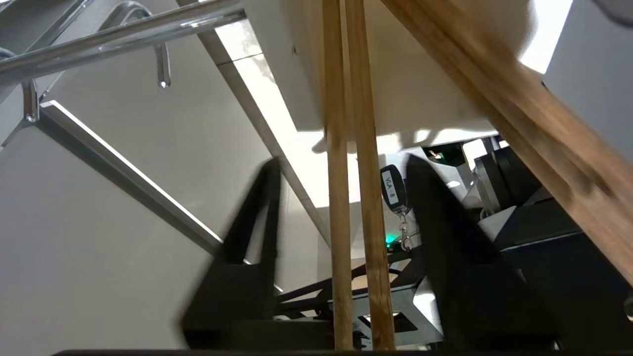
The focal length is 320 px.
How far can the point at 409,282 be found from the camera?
306 mm

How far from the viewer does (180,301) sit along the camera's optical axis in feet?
1.410

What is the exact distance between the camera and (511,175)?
1.085 feet

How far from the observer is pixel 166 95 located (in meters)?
0.506

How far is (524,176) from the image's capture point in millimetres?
325

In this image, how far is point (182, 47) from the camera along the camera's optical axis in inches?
23.31

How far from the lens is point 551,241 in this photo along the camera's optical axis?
0.817ft

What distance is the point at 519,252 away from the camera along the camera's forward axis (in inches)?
10.28

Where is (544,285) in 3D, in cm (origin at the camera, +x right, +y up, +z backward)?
(18.2, -8.1, -24.8)

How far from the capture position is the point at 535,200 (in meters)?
0.290
